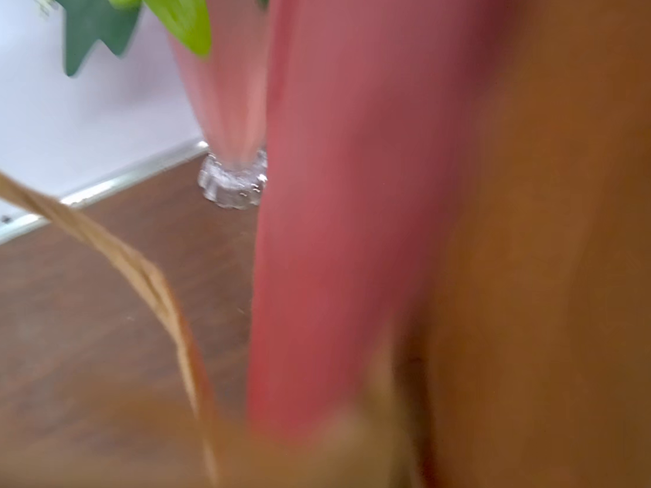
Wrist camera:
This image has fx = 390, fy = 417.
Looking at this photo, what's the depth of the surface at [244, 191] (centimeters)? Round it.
~45 centimeters

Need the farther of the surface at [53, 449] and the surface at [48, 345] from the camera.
the surface at [48, 345]

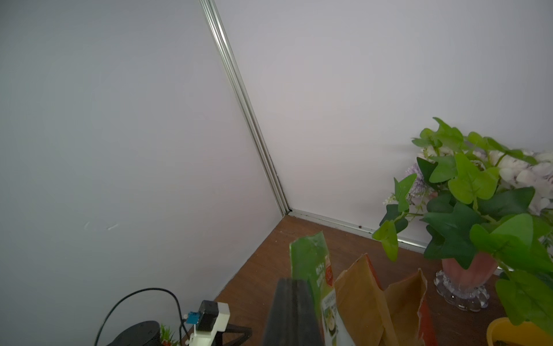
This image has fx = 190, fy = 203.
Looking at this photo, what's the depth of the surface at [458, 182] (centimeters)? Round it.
~26 centimeters

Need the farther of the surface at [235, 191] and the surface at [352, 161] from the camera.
the surface at [235, 191]

